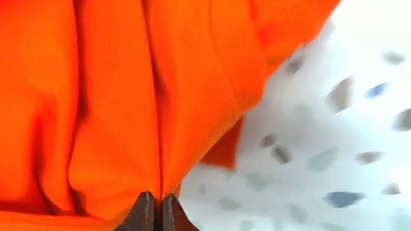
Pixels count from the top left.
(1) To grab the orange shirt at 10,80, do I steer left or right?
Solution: From the hand's current position, the orange shirt at 10,80 is to the left.
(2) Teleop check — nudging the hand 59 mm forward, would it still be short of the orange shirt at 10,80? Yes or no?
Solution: yes
